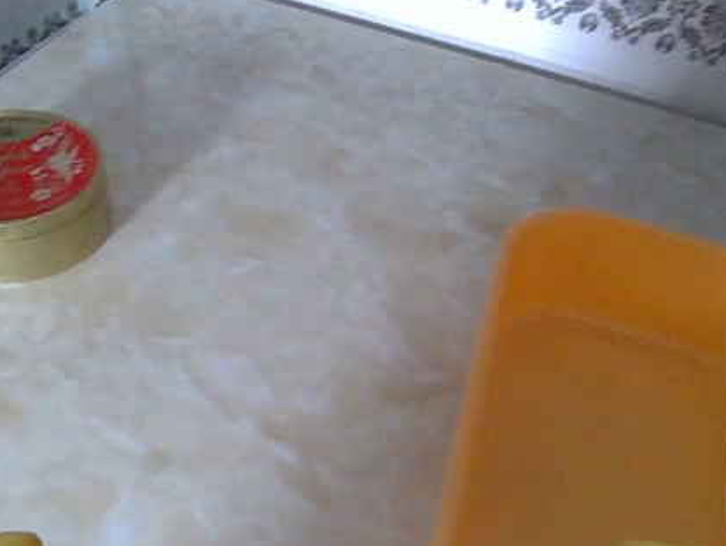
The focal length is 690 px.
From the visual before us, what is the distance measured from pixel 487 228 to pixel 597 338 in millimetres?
98

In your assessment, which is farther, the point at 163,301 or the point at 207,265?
the point at 207,265

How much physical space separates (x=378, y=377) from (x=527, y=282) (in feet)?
0.298

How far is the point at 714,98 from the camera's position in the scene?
1.859 ft

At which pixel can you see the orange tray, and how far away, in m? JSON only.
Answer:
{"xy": [646, 422], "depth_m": 0.336}

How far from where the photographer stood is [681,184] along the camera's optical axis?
49.4 centimetres

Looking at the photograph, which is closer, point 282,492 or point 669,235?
point 282,492

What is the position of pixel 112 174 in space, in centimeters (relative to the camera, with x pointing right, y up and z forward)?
(-15.2, 6.0, 41.3)

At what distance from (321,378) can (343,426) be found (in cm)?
2.8

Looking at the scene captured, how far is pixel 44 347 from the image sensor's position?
1.036ft

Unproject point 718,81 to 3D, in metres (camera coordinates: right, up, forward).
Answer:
(0.274, 0.147, 0.558)

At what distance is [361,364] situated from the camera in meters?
0.339

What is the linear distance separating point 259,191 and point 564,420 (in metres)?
0.219

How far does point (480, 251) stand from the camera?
0.413 m

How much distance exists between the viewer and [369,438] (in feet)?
1.016

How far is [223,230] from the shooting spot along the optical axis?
0.392 metres

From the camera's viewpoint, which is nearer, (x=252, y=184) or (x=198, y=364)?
(x=198, y=364)

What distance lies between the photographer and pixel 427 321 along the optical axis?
36.6cm
